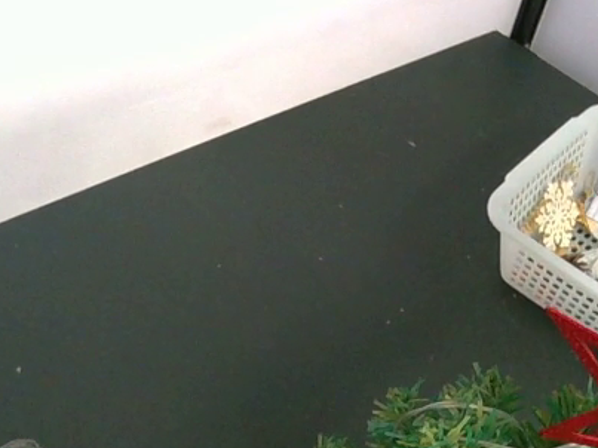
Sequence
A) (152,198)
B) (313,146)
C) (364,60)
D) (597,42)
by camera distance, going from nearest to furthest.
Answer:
(152,198), (313,146), (364,60), (597,42)

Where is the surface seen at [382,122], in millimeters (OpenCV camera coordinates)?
(110, -133, 781)

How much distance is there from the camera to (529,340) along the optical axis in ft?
1.83

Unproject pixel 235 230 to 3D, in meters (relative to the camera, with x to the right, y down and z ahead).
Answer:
(-0.069, 0.008, 0.647)

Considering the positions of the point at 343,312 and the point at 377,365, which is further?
the point at 343,312

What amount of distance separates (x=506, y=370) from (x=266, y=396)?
8.99 inches

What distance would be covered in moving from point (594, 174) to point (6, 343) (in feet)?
2.15

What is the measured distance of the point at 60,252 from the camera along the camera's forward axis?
24.44 inches

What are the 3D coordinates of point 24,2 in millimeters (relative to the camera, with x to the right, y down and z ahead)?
(-236, -190, 527)

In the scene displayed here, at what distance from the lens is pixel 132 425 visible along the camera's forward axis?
0.49 metres

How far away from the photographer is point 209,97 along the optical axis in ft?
2.31

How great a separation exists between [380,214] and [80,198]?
34.1 centimetres

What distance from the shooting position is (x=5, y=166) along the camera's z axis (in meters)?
0.61

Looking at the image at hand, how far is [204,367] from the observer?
0.53 meters

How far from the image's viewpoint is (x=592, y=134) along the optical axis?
0.65 metres

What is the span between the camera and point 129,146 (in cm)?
68.6

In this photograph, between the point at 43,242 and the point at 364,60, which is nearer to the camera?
the point at 43,242

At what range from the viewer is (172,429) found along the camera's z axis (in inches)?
19.40

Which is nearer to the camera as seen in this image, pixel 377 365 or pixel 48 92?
pixel 377 365

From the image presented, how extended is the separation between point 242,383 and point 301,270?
14.1 cm

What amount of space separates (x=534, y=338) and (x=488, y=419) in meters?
0.34

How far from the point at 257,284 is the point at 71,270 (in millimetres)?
191

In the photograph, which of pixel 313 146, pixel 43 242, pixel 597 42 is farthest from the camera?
pixel 597 42
